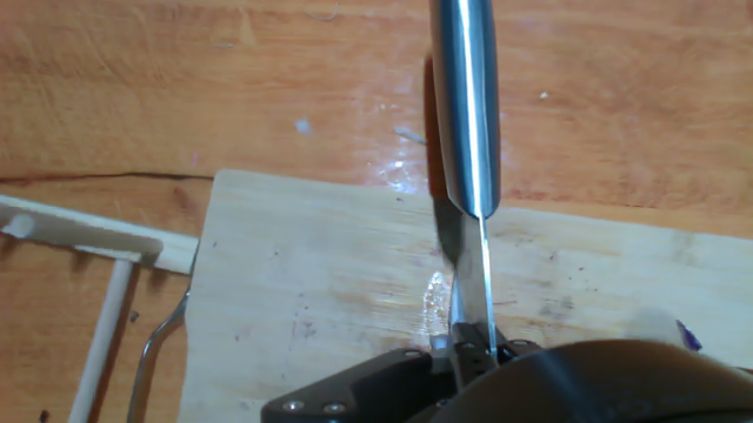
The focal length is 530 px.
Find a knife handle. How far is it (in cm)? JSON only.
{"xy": [464, 42], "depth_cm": 18.0}
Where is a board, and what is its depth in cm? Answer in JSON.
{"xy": [322, 272], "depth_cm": 26.8}
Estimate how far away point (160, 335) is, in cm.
28.6
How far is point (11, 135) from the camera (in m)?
0.311
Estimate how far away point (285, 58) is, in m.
0.307
